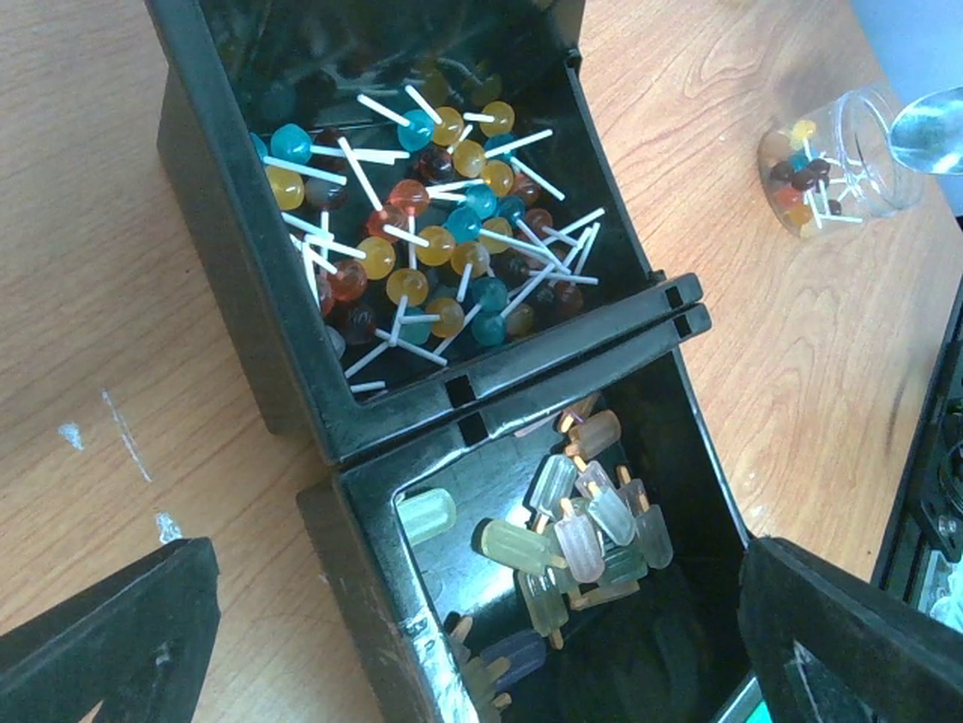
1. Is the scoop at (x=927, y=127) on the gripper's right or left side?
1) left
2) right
2
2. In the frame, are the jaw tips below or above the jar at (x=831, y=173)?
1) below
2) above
1
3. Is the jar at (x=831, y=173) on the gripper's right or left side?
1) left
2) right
2
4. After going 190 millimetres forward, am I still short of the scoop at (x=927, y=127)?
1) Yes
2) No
1
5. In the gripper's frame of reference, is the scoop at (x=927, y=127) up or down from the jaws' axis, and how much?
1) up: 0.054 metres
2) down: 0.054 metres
1
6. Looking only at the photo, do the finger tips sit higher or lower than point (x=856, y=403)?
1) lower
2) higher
1
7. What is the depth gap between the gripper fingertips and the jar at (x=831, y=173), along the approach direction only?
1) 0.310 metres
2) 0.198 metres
1
